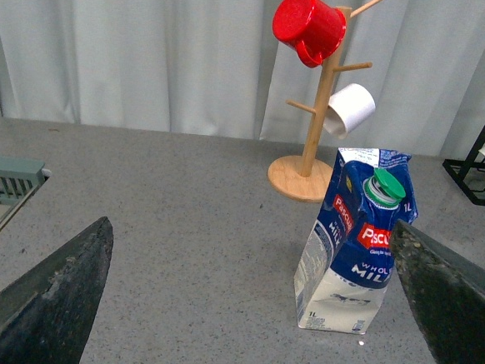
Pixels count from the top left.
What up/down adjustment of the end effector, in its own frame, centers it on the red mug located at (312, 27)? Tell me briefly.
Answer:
Approximately 1.5 cm up.
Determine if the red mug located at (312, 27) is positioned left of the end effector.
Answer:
no
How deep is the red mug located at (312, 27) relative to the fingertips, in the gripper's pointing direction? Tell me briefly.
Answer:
Roughly 35.8 cm.
